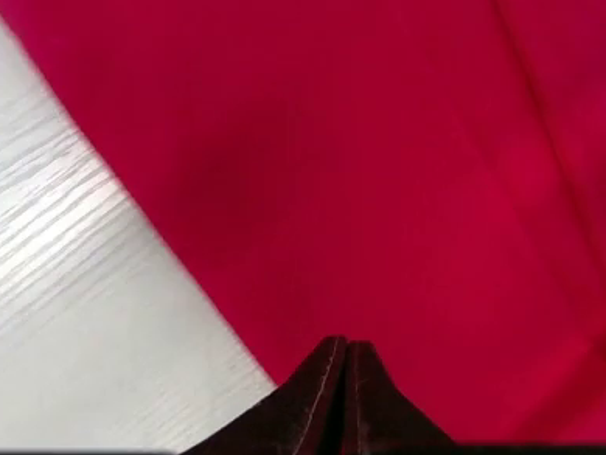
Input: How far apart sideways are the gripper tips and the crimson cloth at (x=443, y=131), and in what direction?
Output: Right by 3.3 cm.
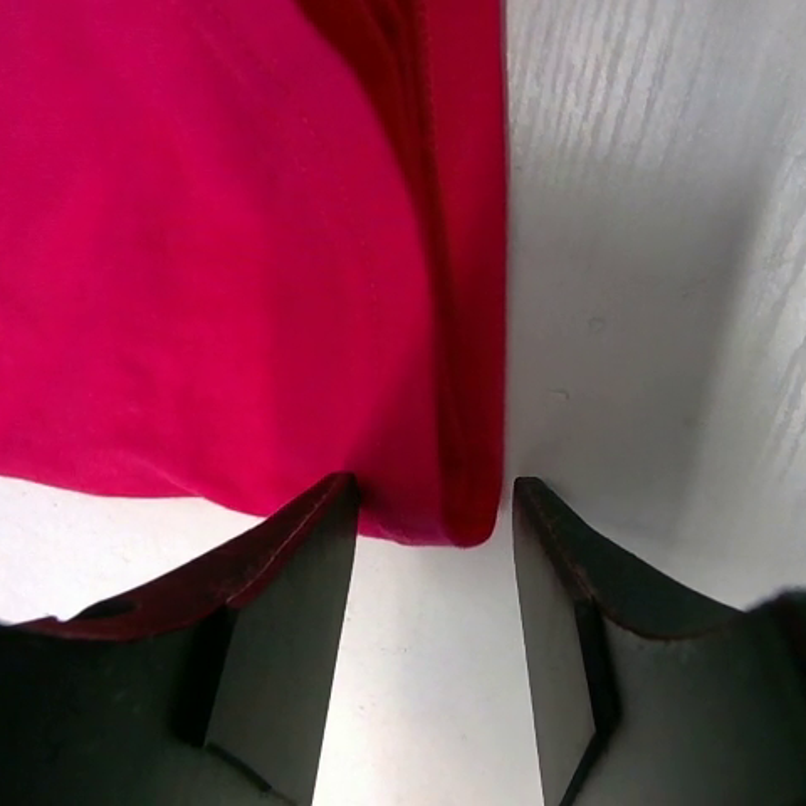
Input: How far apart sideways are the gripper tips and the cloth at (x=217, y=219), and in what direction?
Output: Left by 4.6 cm.
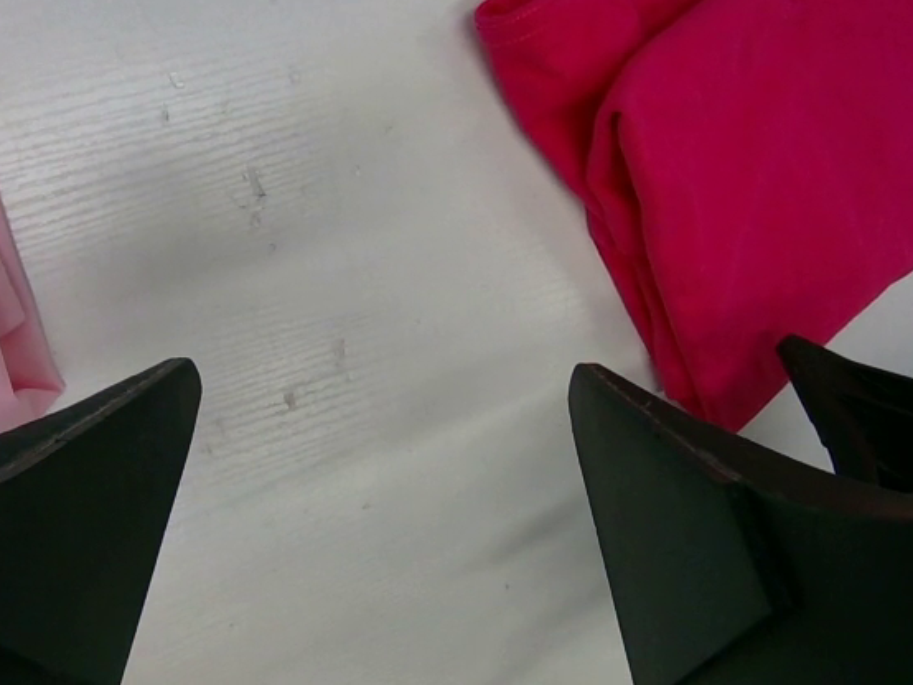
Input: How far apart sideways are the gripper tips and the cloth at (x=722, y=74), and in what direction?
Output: Right by 14.6 cm.
